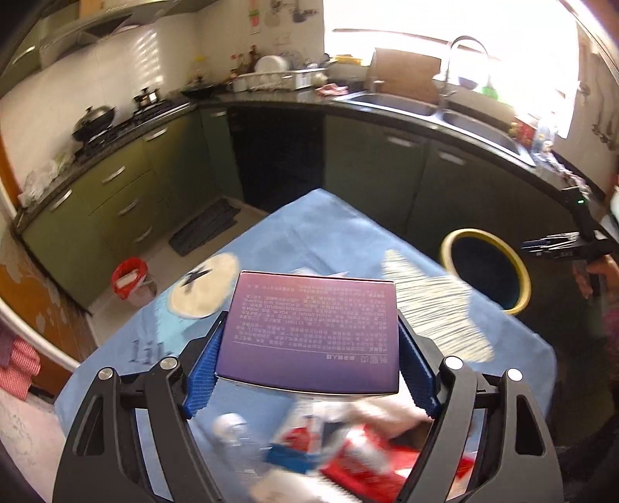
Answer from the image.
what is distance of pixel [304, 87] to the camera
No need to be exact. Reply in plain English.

Depth: 104 centimeters.

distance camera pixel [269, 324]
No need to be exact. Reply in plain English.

The camera is 9 centimeters from pixel [269, 324].

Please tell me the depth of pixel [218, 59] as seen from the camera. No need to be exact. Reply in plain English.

It's roughly 124 centimeters from the lens.

